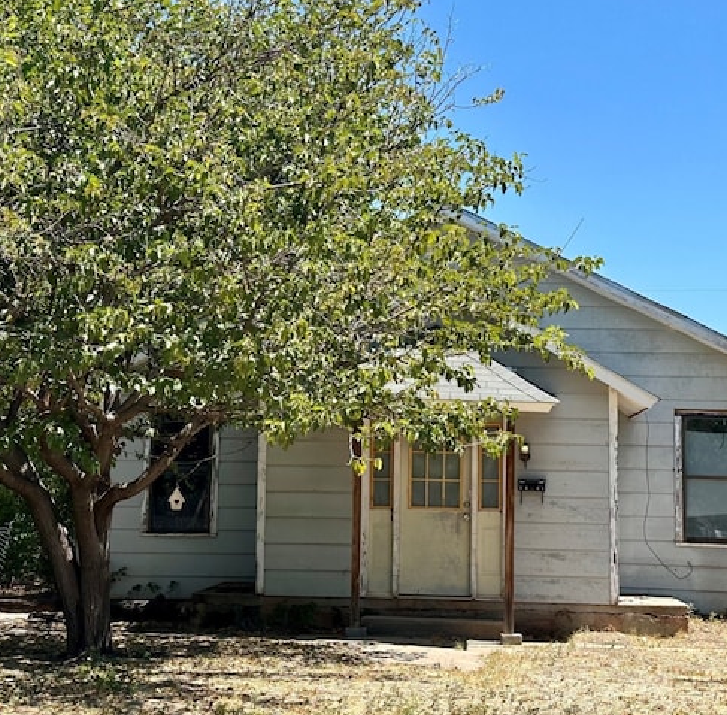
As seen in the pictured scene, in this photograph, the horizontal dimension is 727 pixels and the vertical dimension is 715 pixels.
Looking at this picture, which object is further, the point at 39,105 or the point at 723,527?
the point at 723,527

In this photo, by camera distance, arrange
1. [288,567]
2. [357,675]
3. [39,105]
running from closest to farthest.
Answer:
[39,105] < [357,675] < [288,567]

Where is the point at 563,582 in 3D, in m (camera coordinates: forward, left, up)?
(14.53, -2.31, -2.60)

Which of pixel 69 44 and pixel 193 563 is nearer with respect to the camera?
pixel 69 44

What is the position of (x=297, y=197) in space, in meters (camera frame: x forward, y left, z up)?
(9.49, 0.50, 1.21)

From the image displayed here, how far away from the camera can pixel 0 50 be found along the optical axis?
8.47 meters

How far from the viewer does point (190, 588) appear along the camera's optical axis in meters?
15.8

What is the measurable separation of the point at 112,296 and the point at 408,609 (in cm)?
664

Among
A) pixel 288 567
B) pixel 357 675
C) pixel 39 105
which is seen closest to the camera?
pixel 39 105

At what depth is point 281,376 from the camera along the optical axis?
9.30 metres

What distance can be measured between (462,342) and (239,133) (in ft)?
8.54

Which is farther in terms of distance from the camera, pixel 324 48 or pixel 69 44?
pixel 324 48

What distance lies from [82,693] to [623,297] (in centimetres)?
932

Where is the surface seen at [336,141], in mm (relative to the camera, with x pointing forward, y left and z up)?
(10015, 215, 1733)

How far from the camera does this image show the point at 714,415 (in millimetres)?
16385

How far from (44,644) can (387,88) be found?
662 centimetres

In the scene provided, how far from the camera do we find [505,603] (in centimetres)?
1360

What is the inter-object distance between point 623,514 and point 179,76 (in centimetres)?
898

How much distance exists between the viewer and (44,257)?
868 cm

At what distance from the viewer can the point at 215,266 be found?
885 cm

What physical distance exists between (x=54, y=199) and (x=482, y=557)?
775cm

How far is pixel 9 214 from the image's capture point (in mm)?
8261

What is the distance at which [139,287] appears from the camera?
846cm
